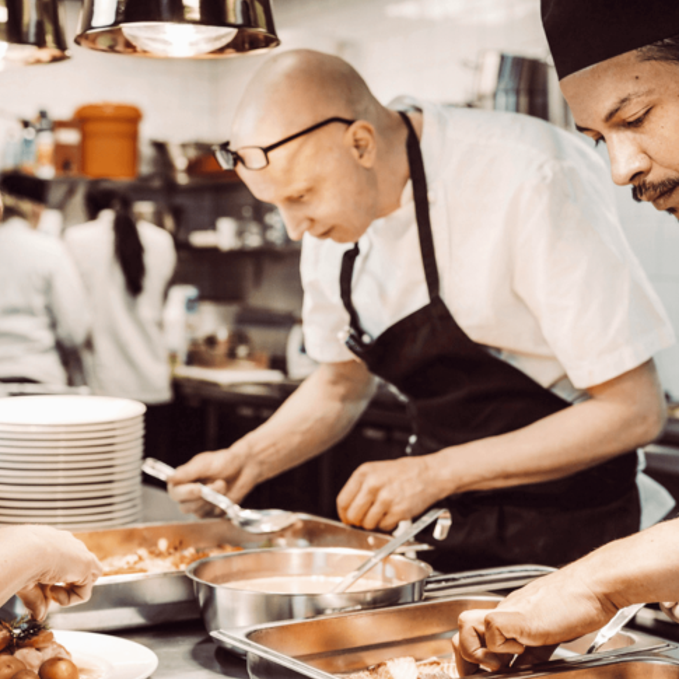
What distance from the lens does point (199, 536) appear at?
7.02ft

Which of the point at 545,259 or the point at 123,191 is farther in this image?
the point at 123,191

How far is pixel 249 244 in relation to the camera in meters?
6.98

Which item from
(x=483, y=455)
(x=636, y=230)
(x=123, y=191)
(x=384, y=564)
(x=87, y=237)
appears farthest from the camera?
(x=123, y=191)

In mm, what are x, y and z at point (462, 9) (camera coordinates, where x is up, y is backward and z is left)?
(1633, -5755, -607)

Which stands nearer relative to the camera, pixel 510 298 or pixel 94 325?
pixel 510 298

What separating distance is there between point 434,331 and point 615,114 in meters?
0.77

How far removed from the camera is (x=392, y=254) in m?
2.43

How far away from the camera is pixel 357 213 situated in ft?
7.60

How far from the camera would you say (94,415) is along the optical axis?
2397 mm

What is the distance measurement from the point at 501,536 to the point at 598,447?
0.91ft

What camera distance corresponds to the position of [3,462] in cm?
225

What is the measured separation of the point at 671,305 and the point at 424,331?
2.61 metres

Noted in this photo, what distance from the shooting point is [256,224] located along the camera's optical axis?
7057mm

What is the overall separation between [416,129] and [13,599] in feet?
4.15

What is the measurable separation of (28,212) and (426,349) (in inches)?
146

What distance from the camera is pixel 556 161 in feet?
7.45

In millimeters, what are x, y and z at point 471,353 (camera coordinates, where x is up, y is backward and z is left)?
(-29, -2324, -266)

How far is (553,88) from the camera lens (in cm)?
478

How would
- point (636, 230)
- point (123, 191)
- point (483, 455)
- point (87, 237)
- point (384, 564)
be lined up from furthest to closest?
1. point (123, 191)
2. point (87, 237)
3. point (636, 230)
4. point (483, 455)
5. point (384, 564)

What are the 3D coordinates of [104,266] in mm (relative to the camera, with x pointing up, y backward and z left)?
(376, -5866, 1214)

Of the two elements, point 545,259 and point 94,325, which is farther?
point 94,325

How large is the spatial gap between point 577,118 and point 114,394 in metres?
4.57
